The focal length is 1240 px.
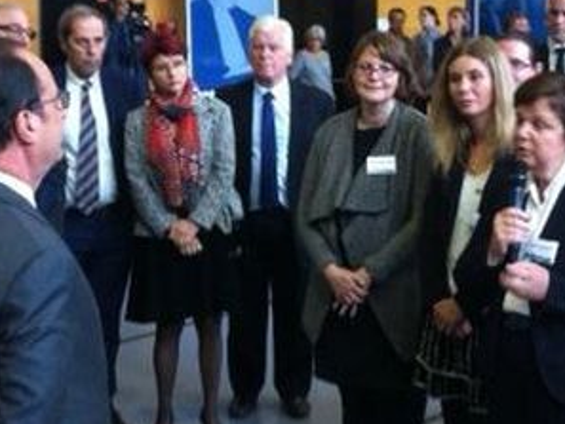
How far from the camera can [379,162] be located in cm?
379

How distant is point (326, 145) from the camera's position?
3.94 meters

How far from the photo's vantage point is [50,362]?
206cm

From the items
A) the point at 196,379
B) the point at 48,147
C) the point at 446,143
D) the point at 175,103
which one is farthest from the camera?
the point at 196,379

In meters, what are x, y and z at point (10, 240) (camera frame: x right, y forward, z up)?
(-0.45, 2.08, -0.05)

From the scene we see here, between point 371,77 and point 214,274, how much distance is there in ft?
3.89

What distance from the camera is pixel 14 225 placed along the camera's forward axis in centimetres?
210

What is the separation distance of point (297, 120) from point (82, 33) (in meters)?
0.87

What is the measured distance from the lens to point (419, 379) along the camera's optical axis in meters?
3.68

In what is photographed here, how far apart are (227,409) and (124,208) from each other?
0.96 metres

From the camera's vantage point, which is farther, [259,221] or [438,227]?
[259,221]

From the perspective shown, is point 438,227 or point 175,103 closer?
point 438,227

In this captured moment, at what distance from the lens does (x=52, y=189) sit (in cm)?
413

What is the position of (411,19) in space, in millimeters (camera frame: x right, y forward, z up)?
(1462, 13999, 2168)

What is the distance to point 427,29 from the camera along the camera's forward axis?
12.3 meters

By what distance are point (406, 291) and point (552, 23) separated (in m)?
2.81

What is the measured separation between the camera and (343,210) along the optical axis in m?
3.85

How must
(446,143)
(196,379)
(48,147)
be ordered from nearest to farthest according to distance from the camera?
(48,147) < (446,143) < (196,379)

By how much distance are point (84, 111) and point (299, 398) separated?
1423 mm

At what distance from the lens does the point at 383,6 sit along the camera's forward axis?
13679 mm

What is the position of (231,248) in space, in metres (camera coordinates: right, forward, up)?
(-0.19, 4.70, -0.14)

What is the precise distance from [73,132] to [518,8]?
20.2 feet

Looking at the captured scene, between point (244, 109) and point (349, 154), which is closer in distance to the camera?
point (349, 154)
